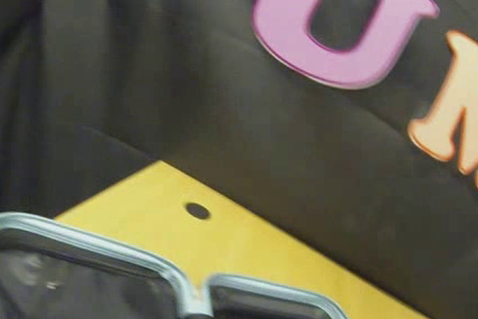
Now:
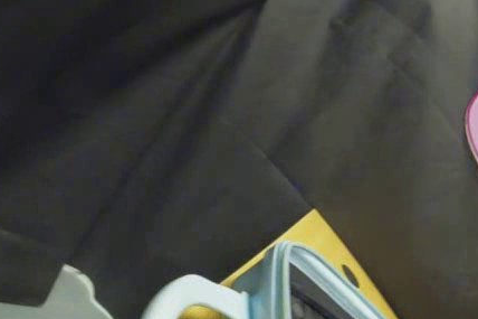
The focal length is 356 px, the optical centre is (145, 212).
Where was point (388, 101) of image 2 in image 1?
[177, 44]
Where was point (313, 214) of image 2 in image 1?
[159, 165]
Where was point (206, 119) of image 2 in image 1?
[38, 121]
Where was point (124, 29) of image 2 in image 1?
out of view
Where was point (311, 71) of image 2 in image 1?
[102, 47]
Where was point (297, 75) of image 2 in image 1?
[92, 56]
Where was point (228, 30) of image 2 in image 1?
[16, 45]
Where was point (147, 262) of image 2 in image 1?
hidden
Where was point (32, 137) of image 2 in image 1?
out of view
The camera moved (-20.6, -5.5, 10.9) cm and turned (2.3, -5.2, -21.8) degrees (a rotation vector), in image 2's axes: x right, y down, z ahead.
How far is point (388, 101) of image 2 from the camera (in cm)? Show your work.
Match in image 1: (177, 44)
Lens distortion: too large to triangulate
Depth by eye ≈ 53.5 cm
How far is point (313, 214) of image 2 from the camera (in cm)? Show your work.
Match in image 1: (159, 165)
Lens distortion: too large to triangulate
Depth by eye ≈ 65.3 cm
